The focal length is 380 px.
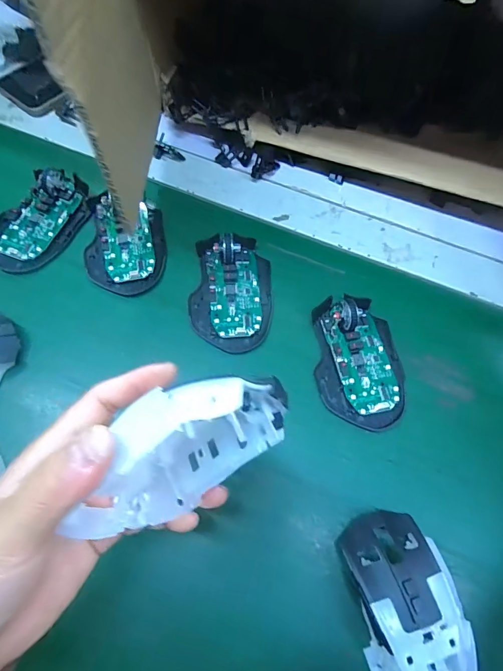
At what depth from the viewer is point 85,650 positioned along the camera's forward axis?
25.5 centimetres

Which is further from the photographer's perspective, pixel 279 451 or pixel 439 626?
pixel 279 451

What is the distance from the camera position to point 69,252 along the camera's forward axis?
0.366 metres

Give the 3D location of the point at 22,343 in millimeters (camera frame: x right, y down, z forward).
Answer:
(-193, 7, 323)

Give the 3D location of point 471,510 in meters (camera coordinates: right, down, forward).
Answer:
(0.175, 0.139, 0.306)

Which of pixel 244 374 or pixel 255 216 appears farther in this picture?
pixel 255 216

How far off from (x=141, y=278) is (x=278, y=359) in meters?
0.147

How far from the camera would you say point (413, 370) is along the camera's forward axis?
336 millimetres

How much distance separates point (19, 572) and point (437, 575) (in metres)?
0.239

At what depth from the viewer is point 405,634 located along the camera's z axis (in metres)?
0.231

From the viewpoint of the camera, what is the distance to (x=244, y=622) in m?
0.276

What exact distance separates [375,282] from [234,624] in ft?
1.021

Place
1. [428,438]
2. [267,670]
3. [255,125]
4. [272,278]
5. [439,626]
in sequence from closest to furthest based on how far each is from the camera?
[439,626], [267,670], [428,438], [272,278], [255,125]

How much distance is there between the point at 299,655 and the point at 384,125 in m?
0.469

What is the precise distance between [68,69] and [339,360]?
0.271 m

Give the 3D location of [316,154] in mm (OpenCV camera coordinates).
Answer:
(70, -194, 412)

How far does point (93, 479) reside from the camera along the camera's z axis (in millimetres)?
144

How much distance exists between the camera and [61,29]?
20.8cm

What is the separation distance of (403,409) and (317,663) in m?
0.191

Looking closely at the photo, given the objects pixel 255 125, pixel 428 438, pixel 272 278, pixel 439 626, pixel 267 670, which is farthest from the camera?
pixel 255 125

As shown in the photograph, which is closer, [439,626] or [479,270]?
[439,626]

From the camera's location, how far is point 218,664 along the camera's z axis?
0.262m

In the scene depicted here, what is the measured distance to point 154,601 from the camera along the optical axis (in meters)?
0.272
